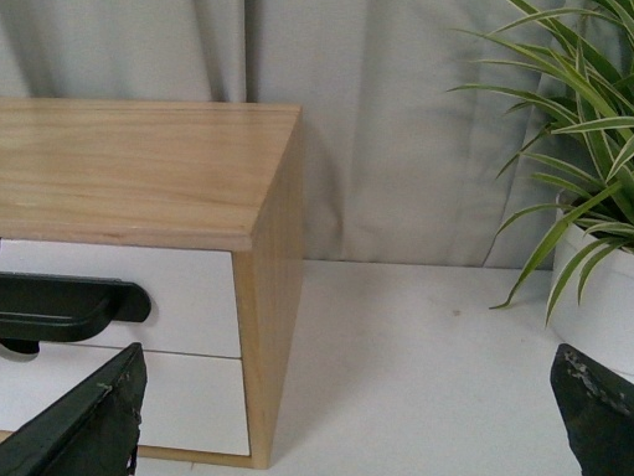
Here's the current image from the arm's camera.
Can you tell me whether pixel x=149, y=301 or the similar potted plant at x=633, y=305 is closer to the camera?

pixel x=149, y=301

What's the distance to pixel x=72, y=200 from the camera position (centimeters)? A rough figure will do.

30

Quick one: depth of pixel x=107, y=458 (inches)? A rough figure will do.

3

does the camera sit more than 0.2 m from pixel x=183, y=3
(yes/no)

Yes

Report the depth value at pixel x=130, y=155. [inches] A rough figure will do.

14

